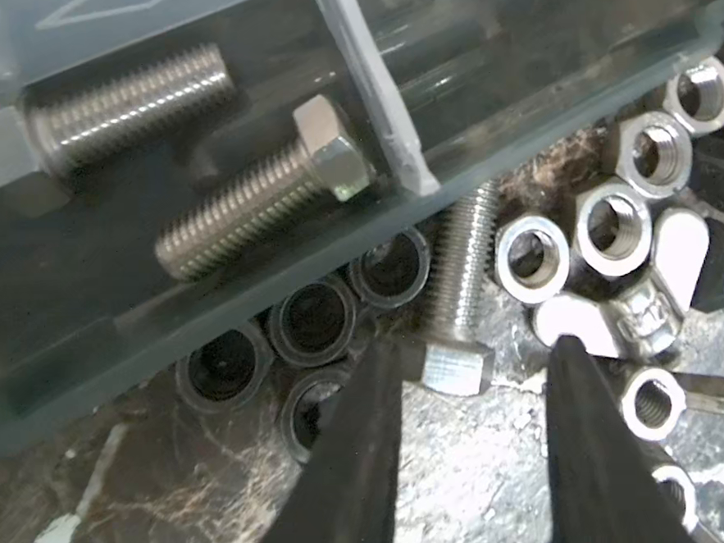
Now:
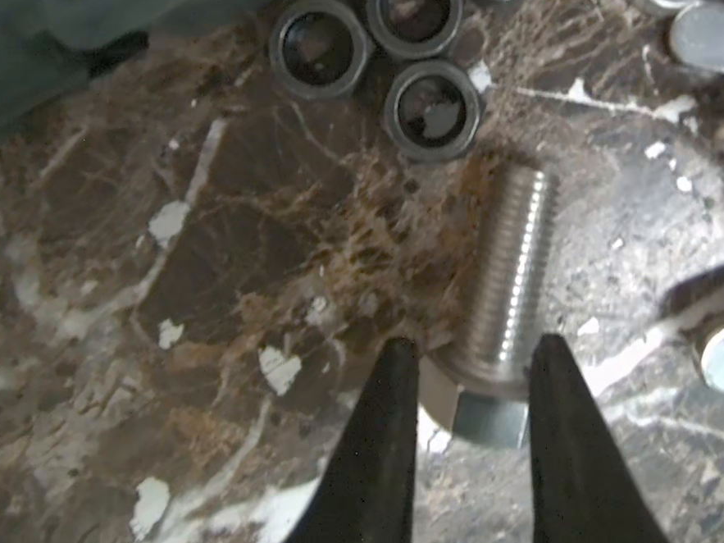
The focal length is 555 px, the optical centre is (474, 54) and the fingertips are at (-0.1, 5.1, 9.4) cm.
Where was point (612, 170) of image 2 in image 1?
[485, 443]
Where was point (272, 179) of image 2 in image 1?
[168, 481]
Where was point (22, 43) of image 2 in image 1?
out of view
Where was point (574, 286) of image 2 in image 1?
out of view
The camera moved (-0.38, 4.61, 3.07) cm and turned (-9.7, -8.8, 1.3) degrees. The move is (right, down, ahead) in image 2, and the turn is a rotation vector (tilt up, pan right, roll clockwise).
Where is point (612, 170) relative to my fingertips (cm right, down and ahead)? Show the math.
Match in image 1: (485, 443)
Lens distortion: small, but non-square pixels can throw off triangulation
Estimated depth ≈ 13.1 cm
Right of the camera ≈ 3.3 cm
Down from the camera ≈ 2.5 cm
Offset = (right, down, depth) - fingertips = (3.3, 2.5, 13.1) - (-0.1, 5.1, 9.4) = (3.4, -2.6, 3.7) cm
Would closing now pinch that exact spot? no
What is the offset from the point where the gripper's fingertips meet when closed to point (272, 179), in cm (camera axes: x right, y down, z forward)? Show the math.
Match in image 1: (168, 481)
Lens distortion: small, but non-square pixels can throw off triangulation
Estimated depth ≈ 12.5 cm
Right of the camera ≈ -4.6 cm
Down from the camera ≈ 2.6 cm
Offset = (right, down, depth) - fingertips = (-4.6, 2.6, 12.5) - (-0.1, 5.1, 9.4) = (-4.5, -2.5, 3.1) cm
Would closing now pinch that exact spot? no
